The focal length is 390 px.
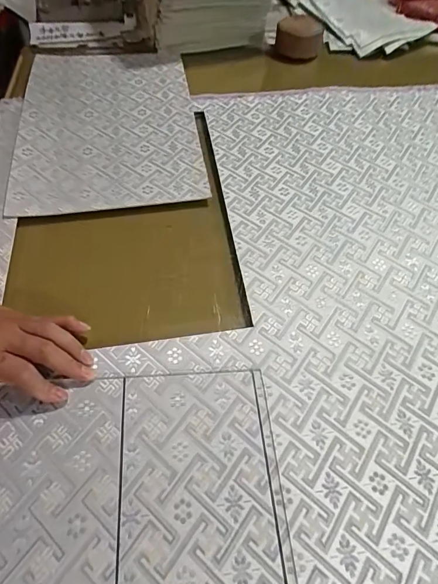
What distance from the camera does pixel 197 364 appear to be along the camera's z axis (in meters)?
0.395

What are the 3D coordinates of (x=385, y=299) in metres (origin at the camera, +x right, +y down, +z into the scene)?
(0.189, 0.008, 0.447)

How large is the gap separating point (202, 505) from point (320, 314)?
223mm

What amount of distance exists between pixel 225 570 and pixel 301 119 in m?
0.621

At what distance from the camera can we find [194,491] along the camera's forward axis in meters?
0.327

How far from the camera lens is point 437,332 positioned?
0.425m

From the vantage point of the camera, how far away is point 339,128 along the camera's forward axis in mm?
631

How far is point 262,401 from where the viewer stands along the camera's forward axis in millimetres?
376

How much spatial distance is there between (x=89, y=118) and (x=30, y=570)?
0.576 meters

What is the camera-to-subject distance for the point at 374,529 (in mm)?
316

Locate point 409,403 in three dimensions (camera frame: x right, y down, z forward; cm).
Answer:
(18.4, 10.8, 37.9)

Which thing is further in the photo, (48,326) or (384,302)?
(384,302)

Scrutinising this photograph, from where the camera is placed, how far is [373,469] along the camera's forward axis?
343mm

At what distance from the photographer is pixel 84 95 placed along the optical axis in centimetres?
64.5

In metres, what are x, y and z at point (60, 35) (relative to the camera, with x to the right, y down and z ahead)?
(-0.325, -0.524, 0.802)

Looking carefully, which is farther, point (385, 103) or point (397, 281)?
point (385, 103)

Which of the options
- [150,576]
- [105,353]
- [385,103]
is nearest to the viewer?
[150,576]

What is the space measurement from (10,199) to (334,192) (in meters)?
0.434

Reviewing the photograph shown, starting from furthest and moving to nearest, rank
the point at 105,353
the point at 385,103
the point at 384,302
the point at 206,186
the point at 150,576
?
the point at 385,103 → the point at 206,186 → the point at 384,302 → the point at 105,353 → the point at 150,576

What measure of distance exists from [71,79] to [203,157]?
314 millimetres

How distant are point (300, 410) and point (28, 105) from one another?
0.609 meters

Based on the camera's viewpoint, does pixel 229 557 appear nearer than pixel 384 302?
Yes

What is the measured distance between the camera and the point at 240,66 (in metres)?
0.765
